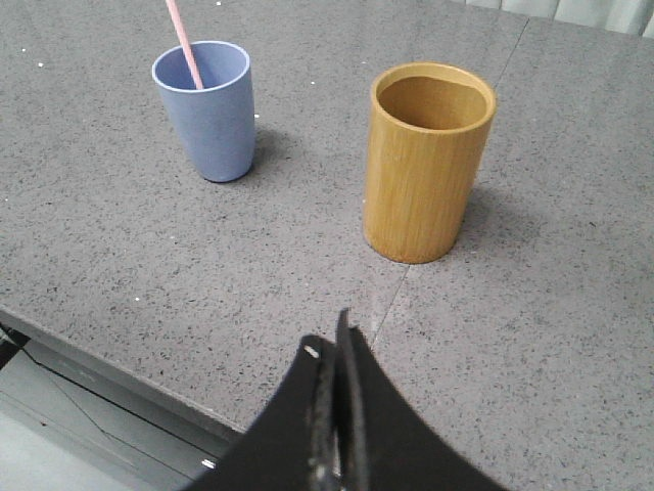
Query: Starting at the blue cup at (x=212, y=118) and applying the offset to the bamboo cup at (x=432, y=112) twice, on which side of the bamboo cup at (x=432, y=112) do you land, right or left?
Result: right
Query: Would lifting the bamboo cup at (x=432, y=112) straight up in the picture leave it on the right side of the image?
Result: yes
